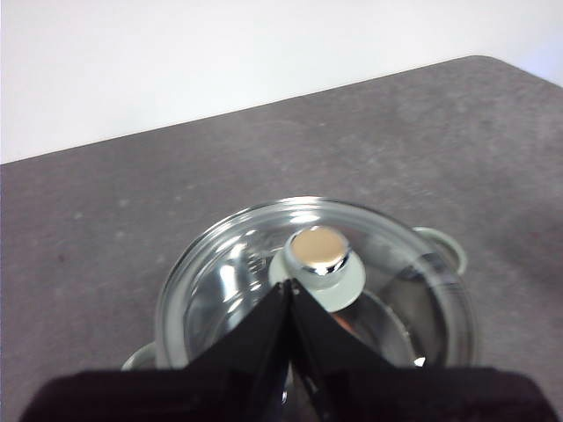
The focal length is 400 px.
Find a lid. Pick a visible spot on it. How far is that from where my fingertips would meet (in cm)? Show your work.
Where the fingertips would meet: pixel (287, 292), depth ≈ 13.3 cm
Lid: pixel (383, 281), depth ≈ 39.3 cm
Forward = object depth - fingertip depth = 39.3 - 13.3 = 26.0 cm
Right of the fingertips ≈ 9.4 cm
Down from the fingertips ≈ 4.2 cm
Distance = √(forward² + right² + down²) = √(26.0² + 9.4² + 4.2²) = 28.0 cm
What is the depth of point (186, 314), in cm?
32.2
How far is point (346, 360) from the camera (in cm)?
8.1
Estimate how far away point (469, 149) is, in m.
0.720
